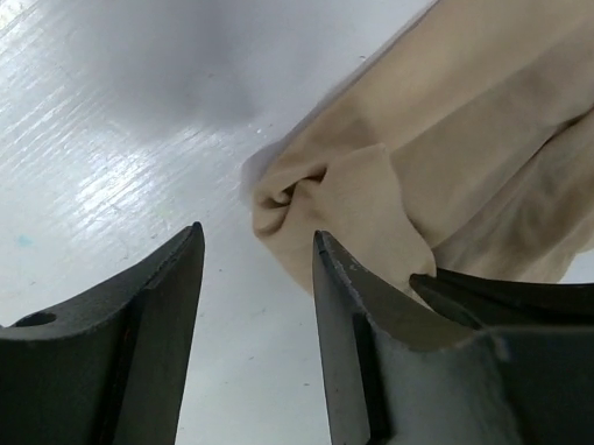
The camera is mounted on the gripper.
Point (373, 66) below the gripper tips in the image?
no
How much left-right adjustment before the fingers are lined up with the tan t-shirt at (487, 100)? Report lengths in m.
right by 0.108
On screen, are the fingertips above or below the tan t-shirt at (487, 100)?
below
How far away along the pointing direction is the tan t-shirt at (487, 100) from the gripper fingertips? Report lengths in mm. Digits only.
92
